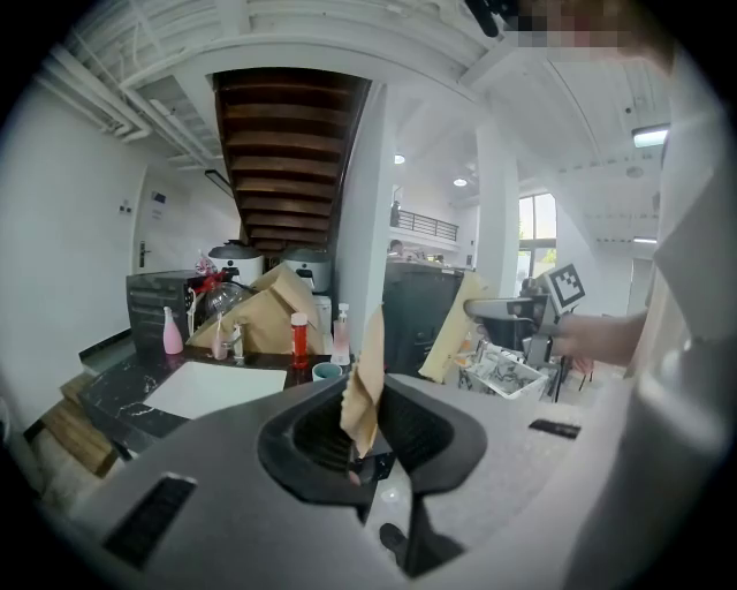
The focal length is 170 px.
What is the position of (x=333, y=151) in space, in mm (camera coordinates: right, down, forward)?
(-341, -1394, 1445)

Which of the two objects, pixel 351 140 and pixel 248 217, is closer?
pixel 351 140

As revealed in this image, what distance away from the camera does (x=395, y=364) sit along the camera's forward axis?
1194 millimetres

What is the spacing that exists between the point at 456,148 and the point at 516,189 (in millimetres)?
1254

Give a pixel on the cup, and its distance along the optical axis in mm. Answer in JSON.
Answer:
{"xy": [328, 370], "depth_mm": 488}

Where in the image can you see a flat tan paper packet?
[363,387]

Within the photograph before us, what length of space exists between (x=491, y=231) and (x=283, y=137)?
6.657ft

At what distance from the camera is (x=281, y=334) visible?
0.689 m

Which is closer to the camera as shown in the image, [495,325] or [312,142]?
[495,325]

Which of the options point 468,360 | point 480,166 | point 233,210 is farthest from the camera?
point 233,210

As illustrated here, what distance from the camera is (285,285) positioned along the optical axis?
714 millimetres

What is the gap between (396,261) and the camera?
1221 mm

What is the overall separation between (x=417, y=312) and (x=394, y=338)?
244 mm

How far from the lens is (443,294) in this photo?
4.074 ft

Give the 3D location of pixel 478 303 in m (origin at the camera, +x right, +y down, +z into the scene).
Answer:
(0.176, 0.020, 0.248)

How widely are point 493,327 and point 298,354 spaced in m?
0.636

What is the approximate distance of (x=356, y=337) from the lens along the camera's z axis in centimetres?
121.0

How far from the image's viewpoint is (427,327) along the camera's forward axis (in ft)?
3.974

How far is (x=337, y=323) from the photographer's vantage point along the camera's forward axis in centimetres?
68.4
